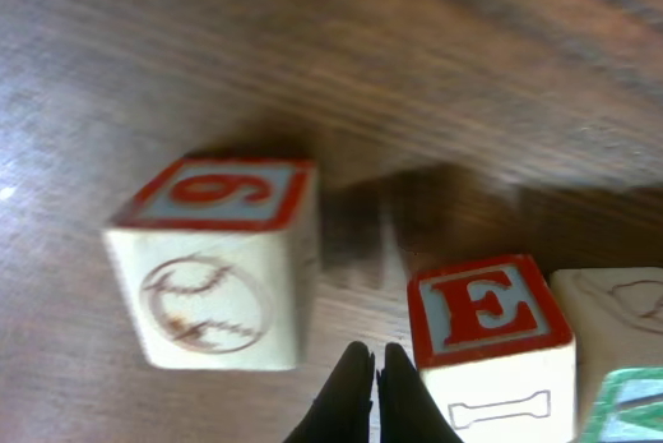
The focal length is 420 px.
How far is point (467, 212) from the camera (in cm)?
9.5
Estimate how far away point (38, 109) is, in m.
0.083
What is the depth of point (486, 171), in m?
0.090
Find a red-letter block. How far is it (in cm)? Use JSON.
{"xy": [492, 336], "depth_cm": 8.2}
